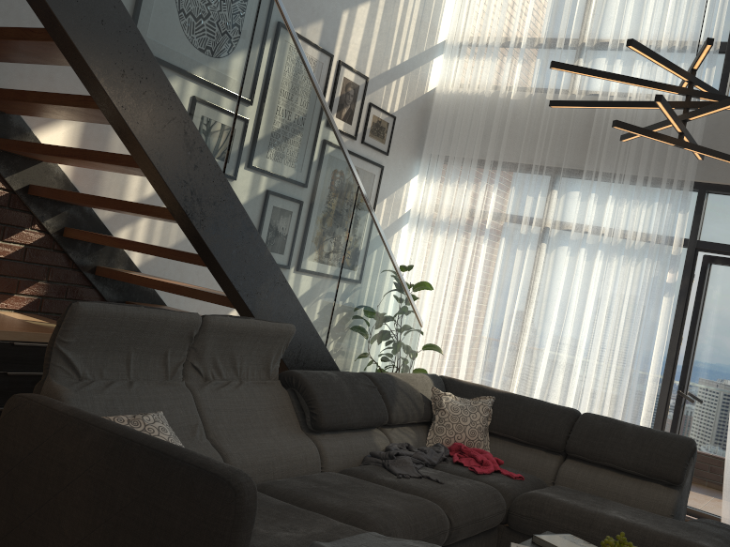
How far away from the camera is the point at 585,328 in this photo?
645cm

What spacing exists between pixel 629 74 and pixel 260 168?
3713 millimetres

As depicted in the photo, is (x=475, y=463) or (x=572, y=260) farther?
(x=572, y=260)

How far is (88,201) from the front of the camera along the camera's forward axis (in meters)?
3.95

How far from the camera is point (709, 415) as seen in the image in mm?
6184

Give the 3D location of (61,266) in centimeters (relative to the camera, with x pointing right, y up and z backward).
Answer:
(-159, 4, -445)

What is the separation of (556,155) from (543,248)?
76 centimetres

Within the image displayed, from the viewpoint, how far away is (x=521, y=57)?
267 inches

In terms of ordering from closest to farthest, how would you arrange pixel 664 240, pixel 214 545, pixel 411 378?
1. pixel 214 545
2. pixel 411 378
3. pixel 664 240

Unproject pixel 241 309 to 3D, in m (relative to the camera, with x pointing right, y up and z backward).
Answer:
(-0.57, -0.17, -3.92)

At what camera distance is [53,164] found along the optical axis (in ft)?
14.0

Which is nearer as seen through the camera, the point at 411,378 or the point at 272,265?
the point at 272,265

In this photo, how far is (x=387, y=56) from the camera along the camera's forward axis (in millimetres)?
6649

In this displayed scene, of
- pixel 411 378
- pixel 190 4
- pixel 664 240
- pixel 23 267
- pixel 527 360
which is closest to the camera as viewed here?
pixel 190 4

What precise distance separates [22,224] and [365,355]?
1973 millimetres

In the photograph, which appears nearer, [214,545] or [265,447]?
[214,545]

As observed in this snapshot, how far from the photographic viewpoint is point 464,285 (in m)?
6.85

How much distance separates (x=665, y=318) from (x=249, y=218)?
355cm

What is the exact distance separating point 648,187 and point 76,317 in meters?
4.59

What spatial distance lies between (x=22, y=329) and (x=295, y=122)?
1.53m

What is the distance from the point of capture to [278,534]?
2.64 m

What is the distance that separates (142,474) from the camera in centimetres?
246

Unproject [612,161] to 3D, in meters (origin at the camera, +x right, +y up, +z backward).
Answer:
(1.91, 0.86, -6.34)
